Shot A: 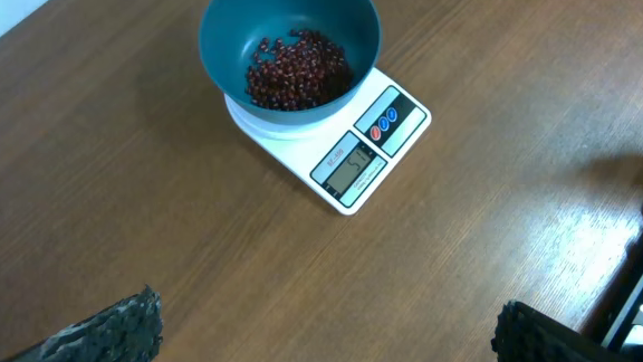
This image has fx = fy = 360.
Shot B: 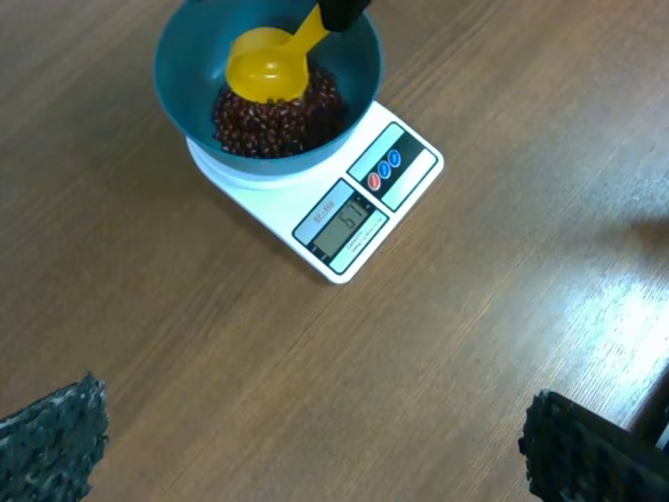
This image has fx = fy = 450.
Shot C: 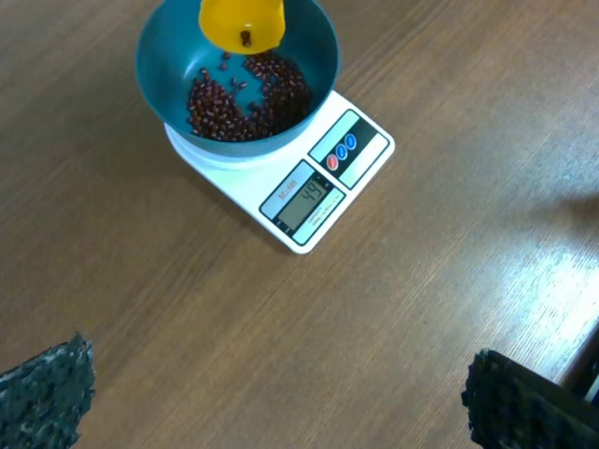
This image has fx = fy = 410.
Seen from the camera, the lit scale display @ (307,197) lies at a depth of 39 centimeters.
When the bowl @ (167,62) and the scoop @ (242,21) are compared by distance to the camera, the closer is the scoop.
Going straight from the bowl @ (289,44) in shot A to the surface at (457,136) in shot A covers 22 centimeters.
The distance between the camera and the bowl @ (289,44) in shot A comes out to 41 centimeters.
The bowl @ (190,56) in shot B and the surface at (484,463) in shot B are 40 centimeters apart.
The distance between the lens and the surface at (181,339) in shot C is 37 centimeters.
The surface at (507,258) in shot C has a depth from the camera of 40 centimeters.
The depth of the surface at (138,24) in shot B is 46 centimeters.
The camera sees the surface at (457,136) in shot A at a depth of 42 centimeters.
